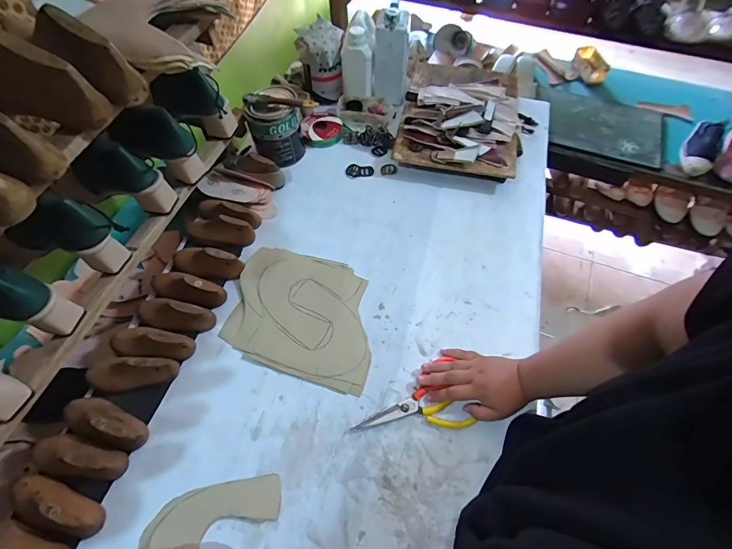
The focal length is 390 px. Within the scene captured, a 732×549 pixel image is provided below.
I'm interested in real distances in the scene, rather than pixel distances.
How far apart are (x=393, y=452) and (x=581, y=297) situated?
1307mm

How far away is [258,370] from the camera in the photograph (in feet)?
2.078

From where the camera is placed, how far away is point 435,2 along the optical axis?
3.447ft

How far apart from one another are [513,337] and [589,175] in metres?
0.745

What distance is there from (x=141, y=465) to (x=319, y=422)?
262 millimetres

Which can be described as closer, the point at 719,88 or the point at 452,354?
the point at 452,354

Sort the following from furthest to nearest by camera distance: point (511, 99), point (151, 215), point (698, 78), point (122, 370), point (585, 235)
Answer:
1. point (585, 235)
2. point (698, 78)
3. point (511, 99)
4. point (151, 215)
5. point (122, 370)

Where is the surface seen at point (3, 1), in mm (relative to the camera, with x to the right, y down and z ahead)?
(-605, -455, 646)

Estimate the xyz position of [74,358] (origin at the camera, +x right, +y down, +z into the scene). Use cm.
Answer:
(-58.2, 16.8, 77.2)

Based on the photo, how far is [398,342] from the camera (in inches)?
25.95

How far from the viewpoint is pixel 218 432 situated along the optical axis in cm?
58.9

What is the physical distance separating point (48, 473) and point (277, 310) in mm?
388

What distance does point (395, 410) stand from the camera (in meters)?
0.593

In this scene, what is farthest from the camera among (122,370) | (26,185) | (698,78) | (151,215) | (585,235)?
(585,235)

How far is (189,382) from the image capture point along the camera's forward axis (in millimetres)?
631

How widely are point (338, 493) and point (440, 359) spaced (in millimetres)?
248

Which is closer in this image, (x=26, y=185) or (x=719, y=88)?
(x=26, y=185)

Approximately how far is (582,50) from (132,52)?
1.331 m

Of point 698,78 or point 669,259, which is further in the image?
point 669,259

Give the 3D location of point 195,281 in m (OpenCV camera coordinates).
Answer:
(-0.289, 0.012, 0.659)

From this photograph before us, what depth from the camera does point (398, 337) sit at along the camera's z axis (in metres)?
0.664

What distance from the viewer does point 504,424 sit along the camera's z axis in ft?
1.887

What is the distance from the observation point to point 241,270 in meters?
0.716
